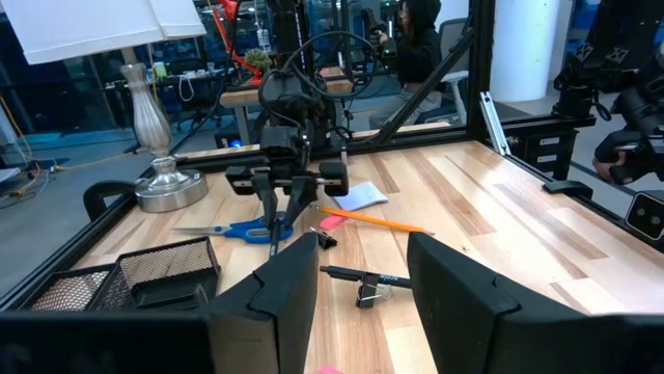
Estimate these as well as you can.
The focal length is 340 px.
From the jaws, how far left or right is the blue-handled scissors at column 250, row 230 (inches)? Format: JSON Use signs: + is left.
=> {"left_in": 5.1}
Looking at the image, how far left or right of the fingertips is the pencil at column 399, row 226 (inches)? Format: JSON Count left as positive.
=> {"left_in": -3.1}
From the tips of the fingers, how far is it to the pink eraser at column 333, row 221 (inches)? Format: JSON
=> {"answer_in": 15.3}
